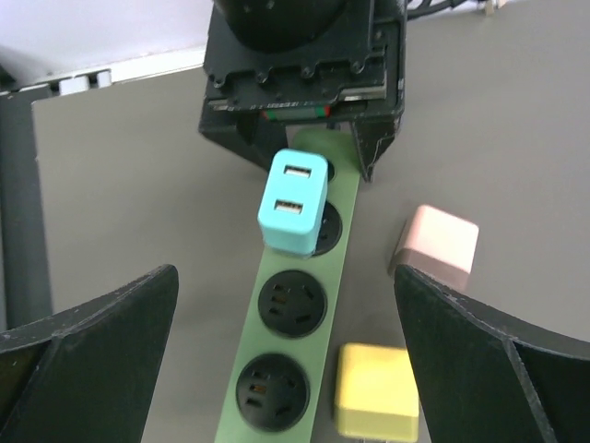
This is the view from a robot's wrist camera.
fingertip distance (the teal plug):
4.1 centimetres.
